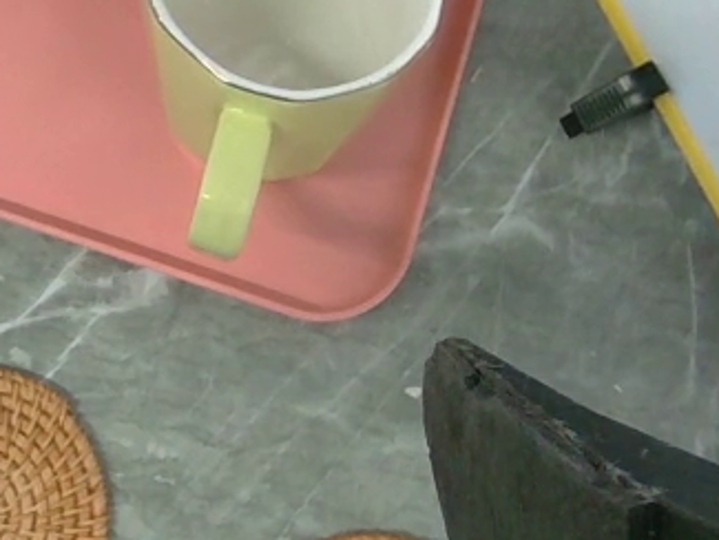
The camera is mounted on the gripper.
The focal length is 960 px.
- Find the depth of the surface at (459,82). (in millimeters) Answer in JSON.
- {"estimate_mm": 372}
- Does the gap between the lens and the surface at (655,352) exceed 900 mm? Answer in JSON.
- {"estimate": false}
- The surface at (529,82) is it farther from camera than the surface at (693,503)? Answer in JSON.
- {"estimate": true}
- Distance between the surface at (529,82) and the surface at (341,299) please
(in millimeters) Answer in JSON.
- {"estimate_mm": 117}
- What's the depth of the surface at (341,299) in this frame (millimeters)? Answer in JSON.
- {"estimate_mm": 354}
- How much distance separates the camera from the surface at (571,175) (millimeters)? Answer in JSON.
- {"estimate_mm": 387}
